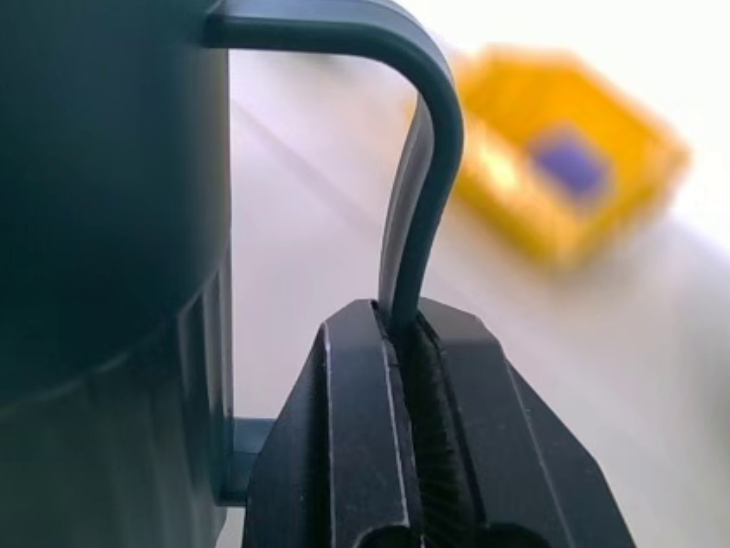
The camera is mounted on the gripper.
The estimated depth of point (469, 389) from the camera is 6.9 cm.
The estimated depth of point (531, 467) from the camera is 6.3 cm.
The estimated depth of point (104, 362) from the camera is 6.9 cm.
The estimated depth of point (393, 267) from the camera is 8.2 cm.
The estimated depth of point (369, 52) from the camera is 6.8 cm.
